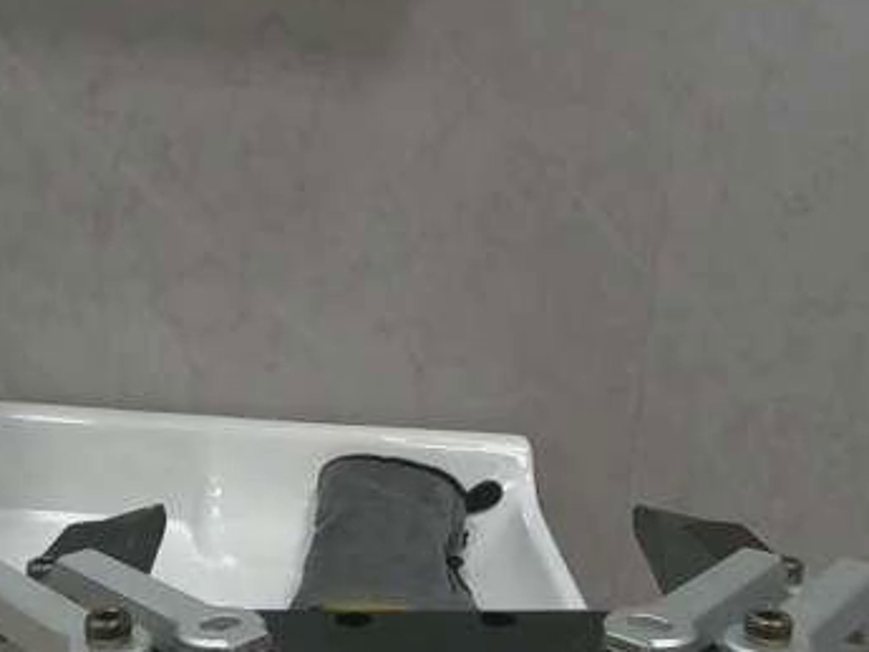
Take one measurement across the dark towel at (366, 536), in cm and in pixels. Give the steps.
Real size ≈ 9.3 cm
Edge pixels: (310, 525), (464, 556)
Apparent size = √((464 - 310)² + (556 - 525)²) = 157 px
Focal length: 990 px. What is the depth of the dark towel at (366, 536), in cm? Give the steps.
Depth = focal length · real size / apparent size = 990 · 9.3 / 157 = 58.6 cm
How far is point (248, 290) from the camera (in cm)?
67.2
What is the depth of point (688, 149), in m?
0.67
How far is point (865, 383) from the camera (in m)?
0.71
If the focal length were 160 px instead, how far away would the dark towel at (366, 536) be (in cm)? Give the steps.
Depth = focal length · real size / apparent size = 160 · 9.3 / 157 = 9.5 cm
